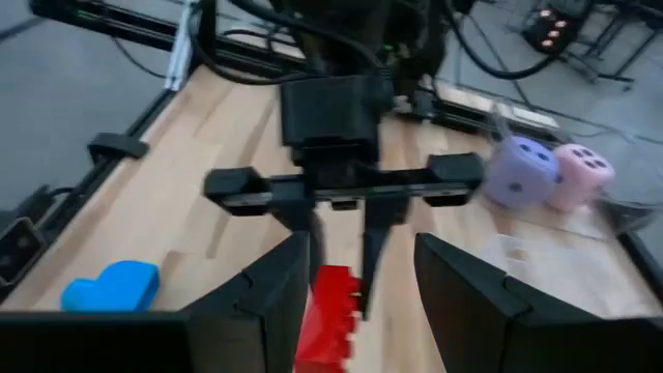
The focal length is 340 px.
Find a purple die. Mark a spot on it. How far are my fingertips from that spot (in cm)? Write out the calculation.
Where the fingertips would meet: at (364, 246), depth ~ 10.9 cm
Purple die: at (523, 169), depth ~ 47.2 cm
Forward = object depth - fingertip depth = 47.2 - 10.9 = 36.3 cm
Right of the fingertips ~ 26.0 cm
Down from the fingertips ~ -4.6 cm
Total distance = sqrt(forward**2 + right**2 + down**2) = sqrt(36.3**2 + 26.0**2 + (-4.6)**2) = 44.9 cm
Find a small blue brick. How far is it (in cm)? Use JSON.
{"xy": [122, 290], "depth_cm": 26.5}
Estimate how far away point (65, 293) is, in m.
0.262
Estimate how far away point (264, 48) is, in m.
0.647
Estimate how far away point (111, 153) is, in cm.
39.6
